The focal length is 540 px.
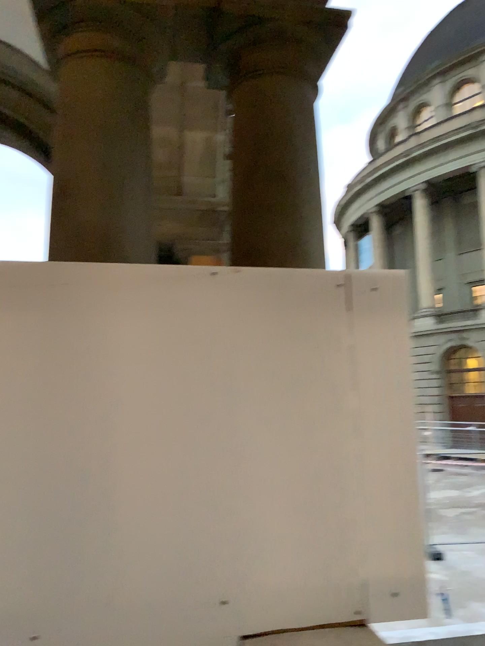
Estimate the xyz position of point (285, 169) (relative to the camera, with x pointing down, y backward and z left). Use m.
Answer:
(-0.53, -1.95, -0.16)

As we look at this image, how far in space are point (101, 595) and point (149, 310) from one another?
818 millimetres

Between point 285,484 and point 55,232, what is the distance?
1.12 metres

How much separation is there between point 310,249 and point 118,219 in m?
0.68

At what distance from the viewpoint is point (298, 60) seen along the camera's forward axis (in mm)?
2035

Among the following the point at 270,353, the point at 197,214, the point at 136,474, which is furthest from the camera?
the point at 197,214

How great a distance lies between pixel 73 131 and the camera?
1.87 meters

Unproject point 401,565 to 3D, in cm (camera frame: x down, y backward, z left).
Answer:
(77, -166, -50)

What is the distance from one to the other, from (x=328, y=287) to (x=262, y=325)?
0.25 m

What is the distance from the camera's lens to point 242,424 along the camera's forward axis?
5.39 ft

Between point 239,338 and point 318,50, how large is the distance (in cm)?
121

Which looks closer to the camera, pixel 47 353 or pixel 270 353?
pixel 47 353

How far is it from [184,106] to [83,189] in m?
3.38

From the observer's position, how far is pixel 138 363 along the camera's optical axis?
1616 mm

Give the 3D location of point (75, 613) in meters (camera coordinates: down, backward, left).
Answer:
(0.82, -1.48, 0.46)

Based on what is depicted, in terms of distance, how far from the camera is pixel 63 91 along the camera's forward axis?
6.16ft

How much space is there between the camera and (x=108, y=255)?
1.77 m

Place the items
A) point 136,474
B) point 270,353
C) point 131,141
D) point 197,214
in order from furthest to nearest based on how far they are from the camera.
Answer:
point 197,214, point 131,141, point 270,353, point 136,474

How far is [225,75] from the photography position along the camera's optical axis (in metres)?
2.20

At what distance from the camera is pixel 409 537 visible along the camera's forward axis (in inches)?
66.1

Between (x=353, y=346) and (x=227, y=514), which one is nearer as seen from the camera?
(x=227, y=514)

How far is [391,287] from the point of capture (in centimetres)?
178

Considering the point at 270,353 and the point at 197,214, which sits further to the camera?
the point at 197,214
